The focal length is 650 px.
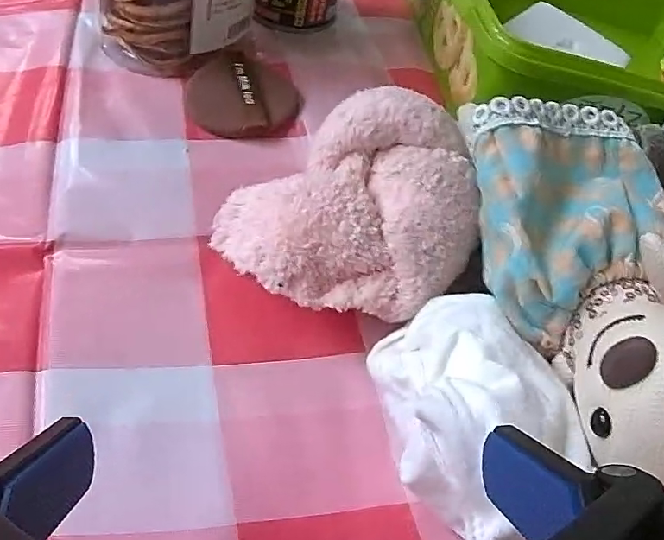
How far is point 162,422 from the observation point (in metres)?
0.196

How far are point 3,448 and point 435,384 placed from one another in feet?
0.438

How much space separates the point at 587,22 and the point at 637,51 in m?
0.045

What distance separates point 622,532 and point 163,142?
0.244 m

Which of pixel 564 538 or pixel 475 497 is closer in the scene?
pixel 564 538

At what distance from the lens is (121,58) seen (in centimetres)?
30.1

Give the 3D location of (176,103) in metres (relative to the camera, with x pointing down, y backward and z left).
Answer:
(-0.079, -0.290, 0.072)

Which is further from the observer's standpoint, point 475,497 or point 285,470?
point 285,470

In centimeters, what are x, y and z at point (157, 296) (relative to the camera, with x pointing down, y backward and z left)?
(0.9, -22.5, 6.2)

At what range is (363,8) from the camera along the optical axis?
378 mm

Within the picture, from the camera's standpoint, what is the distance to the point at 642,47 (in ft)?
1.476

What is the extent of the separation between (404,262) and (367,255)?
13 millimetres

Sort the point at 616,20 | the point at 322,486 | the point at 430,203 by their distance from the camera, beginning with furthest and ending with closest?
the point at 616,20 > the point at 430,203 > the point at 322,486

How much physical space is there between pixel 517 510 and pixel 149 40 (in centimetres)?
26.3

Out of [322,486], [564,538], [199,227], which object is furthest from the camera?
[199,227]

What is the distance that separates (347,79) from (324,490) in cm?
21.5

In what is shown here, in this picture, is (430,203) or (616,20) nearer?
(430,203)

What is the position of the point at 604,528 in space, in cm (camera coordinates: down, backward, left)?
(3.5, -7.9, -3.8)

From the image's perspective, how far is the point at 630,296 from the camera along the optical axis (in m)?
0.180

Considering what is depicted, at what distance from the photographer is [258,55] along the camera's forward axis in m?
0.324

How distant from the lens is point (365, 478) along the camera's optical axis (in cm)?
19.8

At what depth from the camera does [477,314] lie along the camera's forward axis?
201 millimetres

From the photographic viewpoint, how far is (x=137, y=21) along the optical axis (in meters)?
0.281
